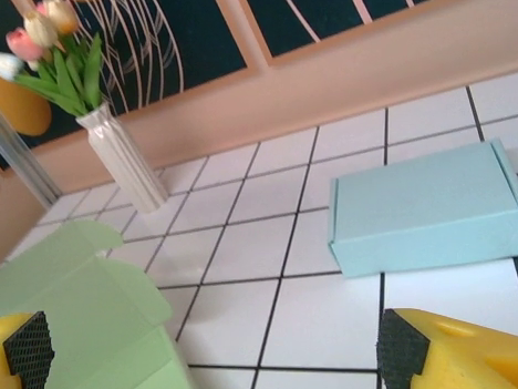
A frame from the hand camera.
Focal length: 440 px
What is the remaining forward travel for the fingers to reach the small light blue box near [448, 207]?
a: 23.6 centimeters b: 43.3 centimeters
a
The small light blue box, left or right of the fingertips, and how much?
a: left by 19.7 centimeters b: right by 19.7 centimeters
b
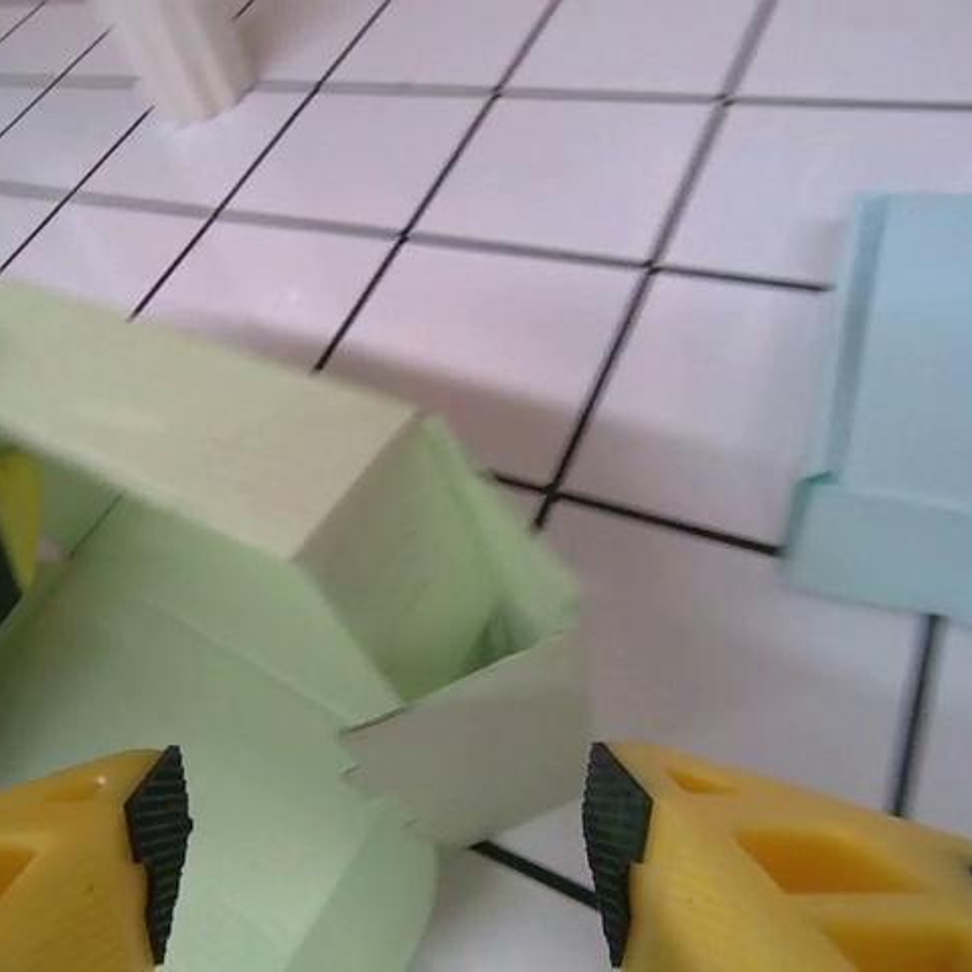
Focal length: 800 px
What is the remaining forward travel for the fingers to reach the paper box near [906, 507]?
a: 8.3 centimeters b: 4.3 centimeters
a
The paper box near [906, 507], left or right of the fingertips, and how much?
a: right by 11.3 centimeters b: left by 11.3 centimeters
a
